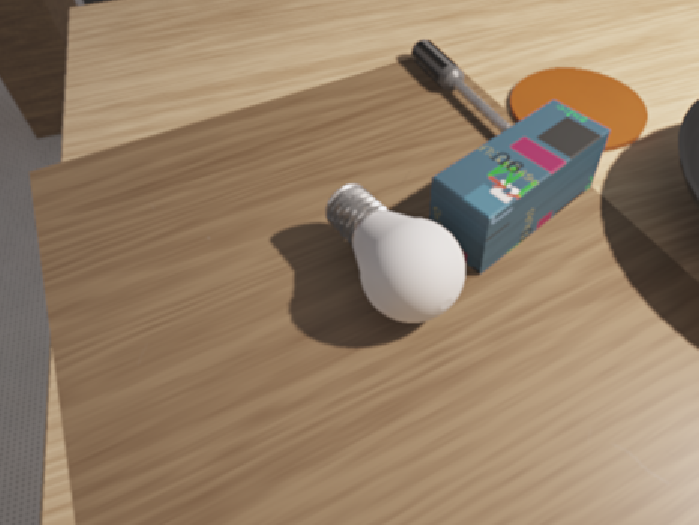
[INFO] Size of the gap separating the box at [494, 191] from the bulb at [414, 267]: 1.2 centimetres
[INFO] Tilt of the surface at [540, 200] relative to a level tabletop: 90 degrees
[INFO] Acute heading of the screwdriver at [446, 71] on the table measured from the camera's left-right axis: 65 degrees
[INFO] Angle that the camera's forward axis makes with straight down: 38 degrees
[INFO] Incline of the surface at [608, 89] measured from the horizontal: 0 degrees
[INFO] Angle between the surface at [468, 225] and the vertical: 0 degrees
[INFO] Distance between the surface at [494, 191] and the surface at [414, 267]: 6.1 centimetres
